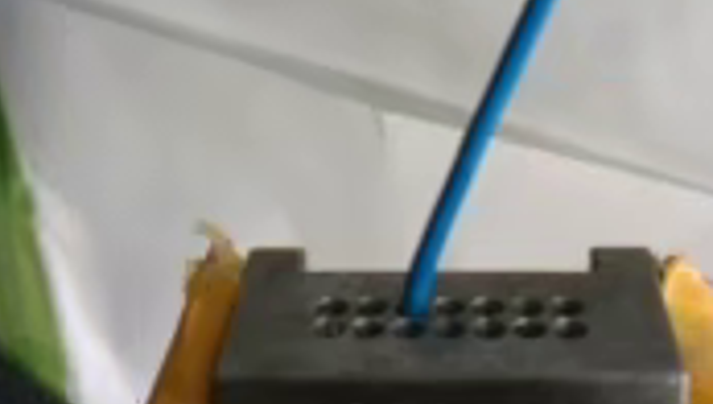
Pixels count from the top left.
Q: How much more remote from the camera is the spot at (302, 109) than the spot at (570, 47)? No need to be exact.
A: 8cm
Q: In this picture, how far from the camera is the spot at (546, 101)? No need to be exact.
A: 40cm
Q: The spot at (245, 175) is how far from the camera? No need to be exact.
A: 50cm
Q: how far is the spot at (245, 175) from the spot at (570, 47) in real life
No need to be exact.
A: 16cm
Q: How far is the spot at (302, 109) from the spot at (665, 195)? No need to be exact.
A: 14cm
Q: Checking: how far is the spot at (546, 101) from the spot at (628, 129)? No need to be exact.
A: 3cm
